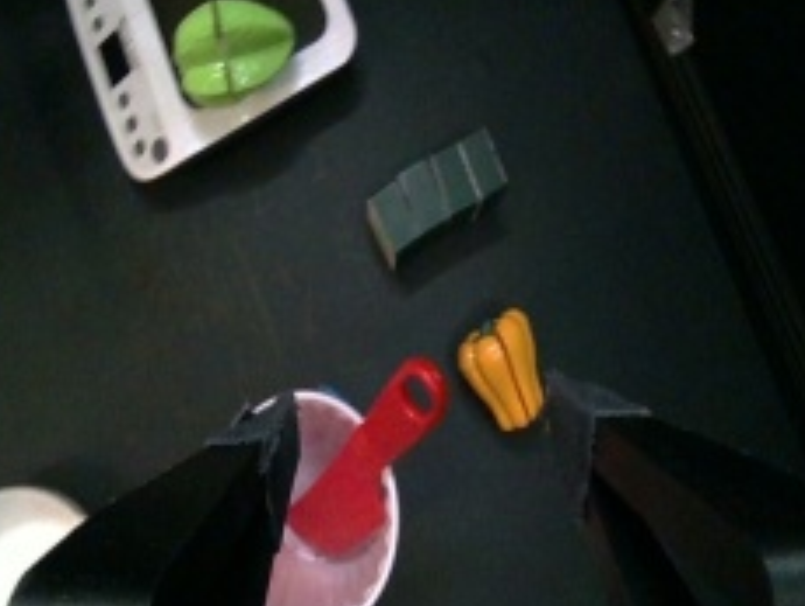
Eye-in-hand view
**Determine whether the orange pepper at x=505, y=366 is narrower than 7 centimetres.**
yes

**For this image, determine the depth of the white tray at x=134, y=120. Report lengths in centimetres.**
39.5

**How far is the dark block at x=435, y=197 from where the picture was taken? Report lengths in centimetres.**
38.7

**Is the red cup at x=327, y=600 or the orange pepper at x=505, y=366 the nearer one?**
red cup

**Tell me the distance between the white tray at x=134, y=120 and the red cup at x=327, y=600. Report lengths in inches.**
11.3

